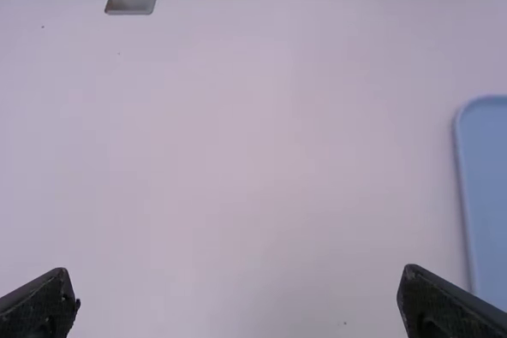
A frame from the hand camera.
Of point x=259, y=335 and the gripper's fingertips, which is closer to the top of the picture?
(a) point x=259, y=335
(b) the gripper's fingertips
(b)
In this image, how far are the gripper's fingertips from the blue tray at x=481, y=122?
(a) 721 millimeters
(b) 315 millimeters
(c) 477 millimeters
(b)
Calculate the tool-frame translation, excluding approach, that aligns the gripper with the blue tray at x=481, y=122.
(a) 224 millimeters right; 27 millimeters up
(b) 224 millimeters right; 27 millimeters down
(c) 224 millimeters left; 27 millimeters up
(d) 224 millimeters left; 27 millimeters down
(b)
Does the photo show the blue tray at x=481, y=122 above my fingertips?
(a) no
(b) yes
(b)
